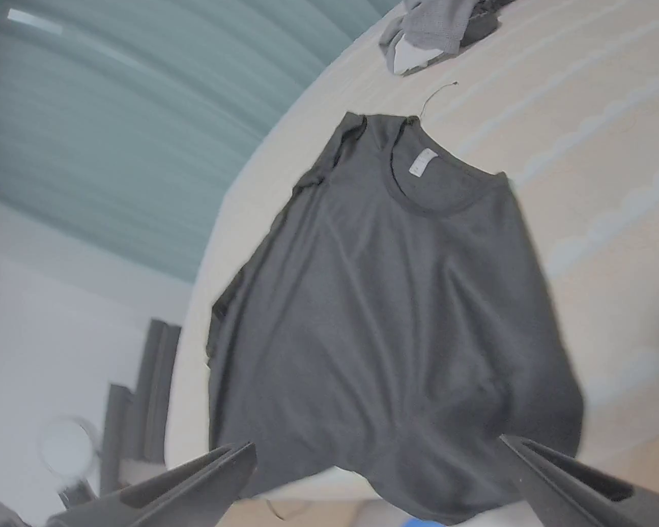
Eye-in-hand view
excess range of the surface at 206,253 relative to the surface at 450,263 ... 1.05 m
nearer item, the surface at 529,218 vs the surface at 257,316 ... the surface at 529,218
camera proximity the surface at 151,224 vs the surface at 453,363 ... the surface at 453,363
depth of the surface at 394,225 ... 0.25 m
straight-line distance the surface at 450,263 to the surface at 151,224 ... 2.45 m
